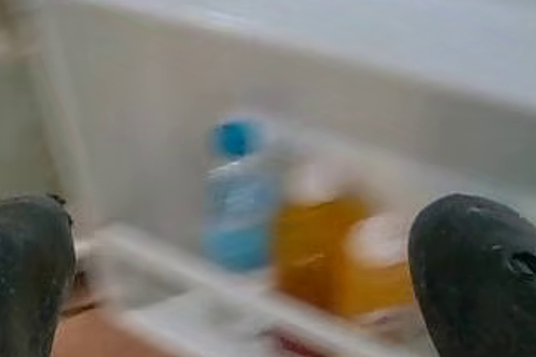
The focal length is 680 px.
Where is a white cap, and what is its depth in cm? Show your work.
Position in the image: (375, 241)
Endpoints: (376, 216), (376, 264)
Size in pixels = 264 - 216 = 48 px
Actual size ~ 3.1 cm
Distance from the camera = focal length * actual size / size in pixels = 680 * 3.1 / 48 = 43.9 cm
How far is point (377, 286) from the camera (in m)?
0.444
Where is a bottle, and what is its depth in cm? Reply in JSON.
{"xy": [243, 191], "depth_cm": 47.9}
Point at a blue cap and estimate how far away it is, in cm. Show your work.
Position in the image: (236, 136)
Endpoints: (213, 138), (258, 138)
Size in pixels = 258 - 213 = 45 px
Actual size ~ 3.1 cm
Distance from the camera = focal length * actual size / size in pixels = 680 * 3.1 / 45 = 46.8 cm
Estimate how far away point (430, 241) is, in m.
0.096
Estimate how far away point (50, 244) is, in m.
0.088
